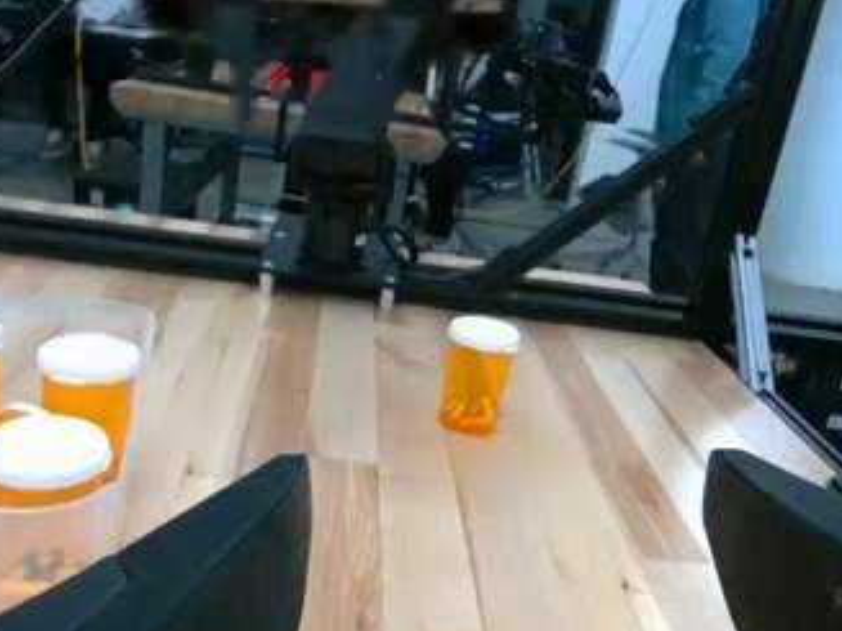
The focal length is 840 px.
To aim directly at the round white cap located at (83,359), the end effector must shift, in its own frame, down.
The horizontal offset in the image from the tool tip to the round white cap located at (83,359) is 0.16 meters left.
